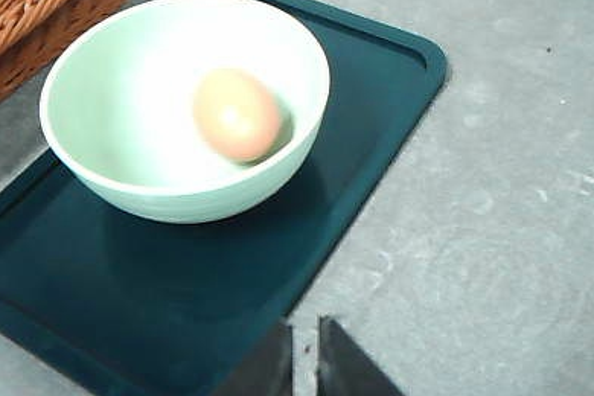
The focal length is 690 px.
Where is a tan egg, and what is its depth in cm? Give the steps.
Position in the image: (239, 116)
Opposite edges: (209, 145), (267, 86)
Apparent size = √((267 − 209)² + (145 − 86)²) = 83 px
Actual size ≈ 4.2 cm
Depth = focal length × actual size / apparent size = 690 × 4.2 / 83 = 34.9 cm
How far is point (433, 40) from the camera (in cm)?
42.7
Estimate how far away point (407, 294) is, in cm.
31.9
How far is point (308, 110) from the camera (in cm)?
32.7
